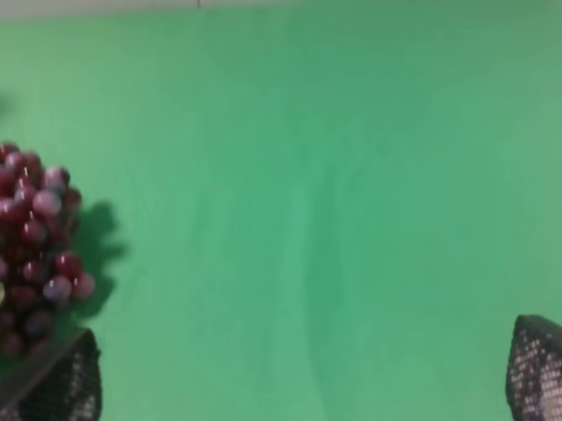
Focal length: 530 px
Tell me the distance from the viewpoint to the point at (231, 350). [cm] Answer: Approx. 35.6 centimeters.
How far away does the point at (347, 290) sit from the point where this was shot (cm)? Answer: Approx. 37.9 centimeters.
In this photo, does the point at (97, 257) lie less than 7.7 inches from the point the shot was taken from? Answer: No.
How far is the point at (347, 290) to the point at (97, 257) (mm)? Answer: Approx. 192 millimeters.
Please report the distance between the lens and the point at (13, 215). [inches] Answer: Approx. 14.2 inches.
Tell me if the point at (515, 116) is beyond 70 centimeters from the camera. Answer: No.
